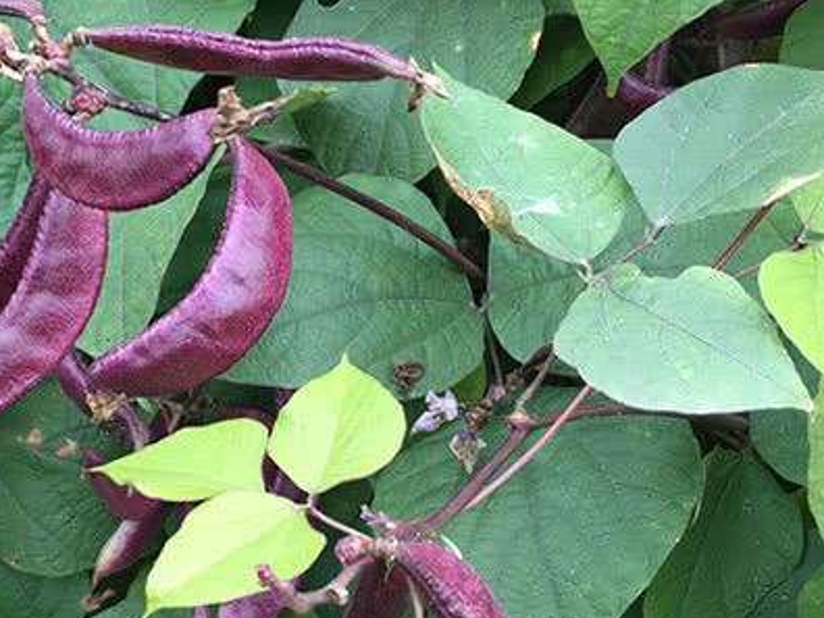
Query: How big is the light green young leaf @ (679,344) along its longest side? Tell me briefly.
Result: I'd guess 2.4 inches.
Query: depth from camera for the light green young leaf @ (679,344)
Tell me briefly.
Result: 22.4 inches or so.
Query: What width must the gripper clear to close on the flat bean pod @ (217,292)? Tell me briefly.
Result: That'd be about 0.9 inches.
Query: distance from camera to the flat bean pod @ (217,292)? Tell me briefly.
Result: Looks like 24.3 inches.
